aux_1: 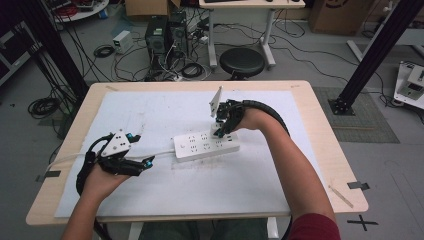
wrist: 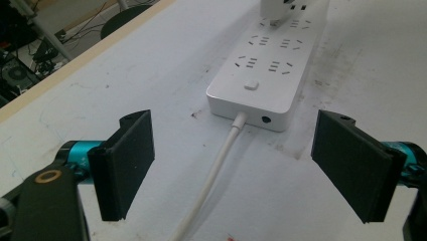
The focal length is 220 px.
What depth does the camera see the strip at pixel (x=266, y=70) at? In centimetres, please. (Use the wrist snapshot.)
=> 23.1 cm.
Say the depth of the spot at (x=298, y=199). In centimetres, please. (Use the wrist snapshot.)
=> 17.6 cm.
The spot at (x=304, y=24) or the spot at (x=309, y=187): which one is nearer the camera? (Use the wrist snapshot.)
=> The spot at (x=309, y=187).
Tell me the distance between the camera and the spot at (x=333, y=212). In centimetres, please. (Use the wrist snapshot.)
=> 16.5 cm.
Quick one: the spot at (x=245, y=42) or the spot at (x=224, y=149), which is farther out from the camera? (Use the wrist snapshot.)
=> The spot at (x=245, y=42).
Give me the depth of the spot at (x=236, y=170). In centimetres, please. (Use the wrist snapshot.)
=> 20.2 cm.
